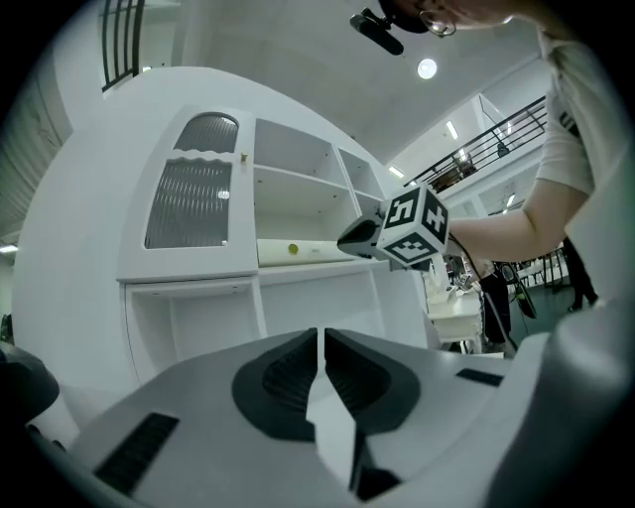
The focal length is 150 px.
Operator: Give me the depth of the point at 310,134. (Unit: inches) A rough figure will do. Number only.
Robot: 23
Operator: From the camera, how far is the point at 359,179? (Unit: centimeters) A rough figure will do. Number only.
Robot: 86
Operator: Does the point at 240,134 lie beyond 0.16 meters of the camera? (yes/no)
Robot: Yes
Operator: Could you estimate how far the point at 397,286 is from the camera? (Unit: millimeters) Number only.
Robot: 728
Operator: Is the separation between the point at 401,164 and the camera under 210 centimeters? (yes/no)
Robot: No
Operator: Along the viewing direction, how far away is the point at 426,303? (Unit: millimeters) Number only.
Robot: 1172
